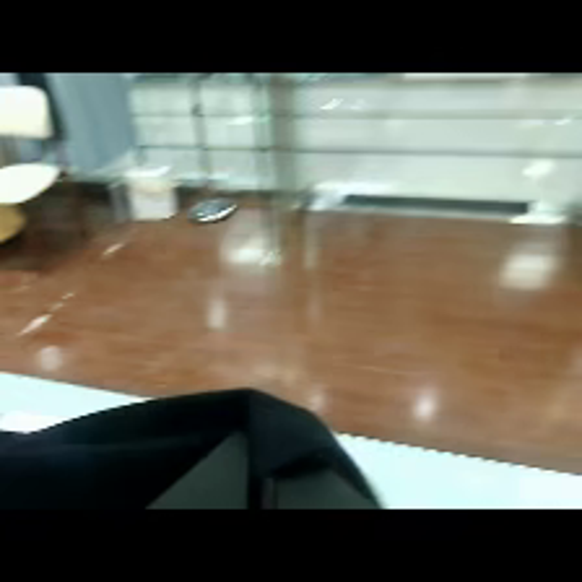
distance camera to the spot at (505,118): 1.75 metres
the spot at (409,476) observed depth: 0.83 metres
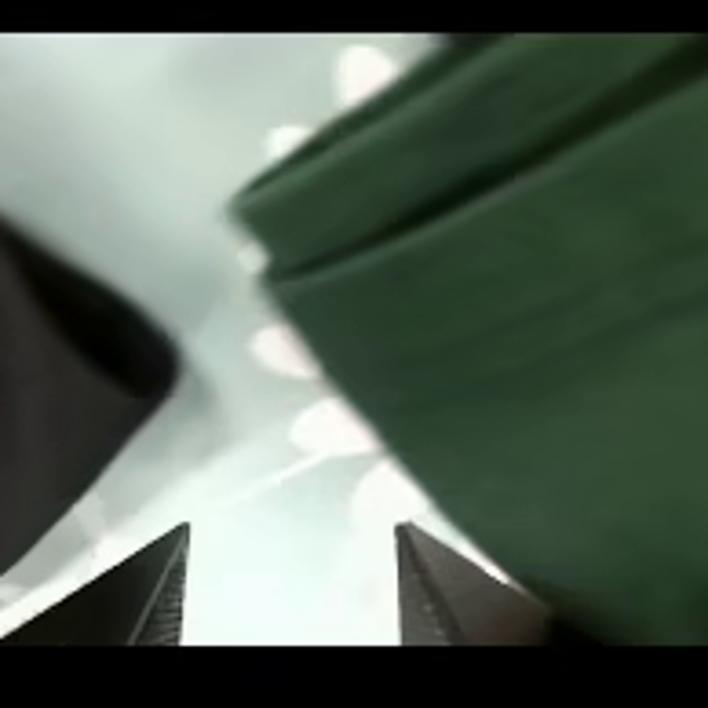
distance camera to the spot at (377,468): 0.19 metres
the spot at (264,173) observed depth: 0.17 metres
